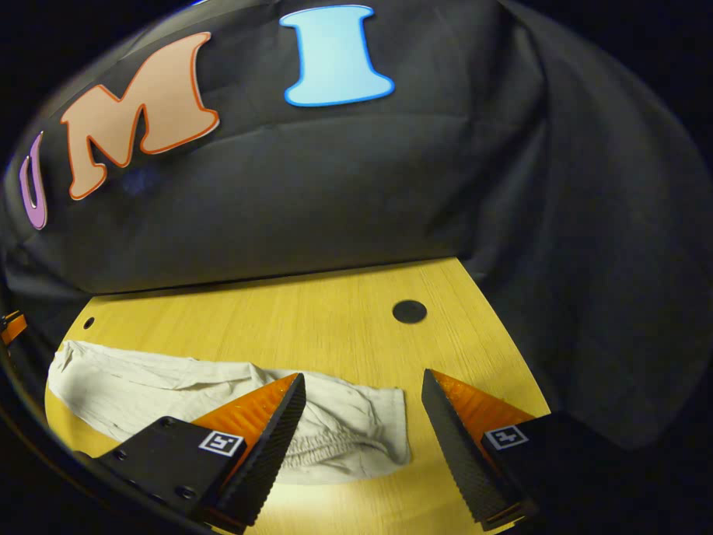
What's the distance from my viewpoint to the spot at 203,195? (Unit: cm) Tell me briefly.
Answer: 36.4 centimeters, roughly.
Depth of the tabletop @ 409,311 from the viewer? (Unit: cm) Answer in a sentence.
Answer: It's about 38.2 centimeters away.
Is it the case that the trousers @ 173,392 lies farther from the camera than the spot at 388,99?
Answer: no
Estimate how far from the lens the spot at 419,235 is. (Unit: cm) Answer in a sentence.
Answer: The camera is 47.1 centimeters from the spot at 419,235.
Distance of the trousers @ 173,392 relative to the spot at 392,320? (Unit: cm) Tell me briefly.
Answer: Roughly 36.0 centimeters.
